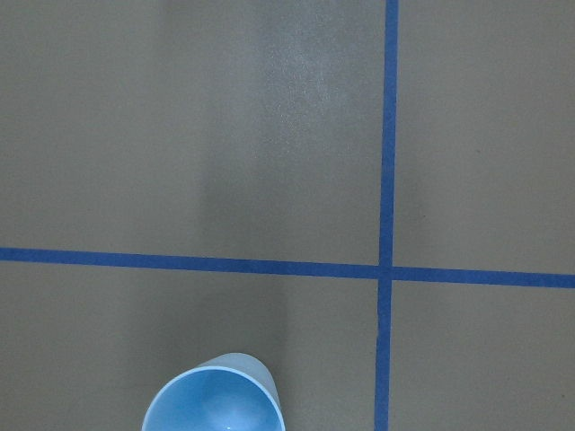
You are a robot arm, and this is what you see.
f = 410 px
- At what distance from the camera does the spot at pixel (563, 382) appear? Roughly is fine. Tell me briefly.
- It's about 0.30 meters away.
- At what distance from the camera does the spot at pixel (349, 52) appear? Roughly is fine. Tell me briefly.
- It's about 0.32 meters away.
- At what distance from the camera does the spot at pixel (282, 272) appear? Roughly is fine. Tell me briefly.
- It's about 0.31 meters away.
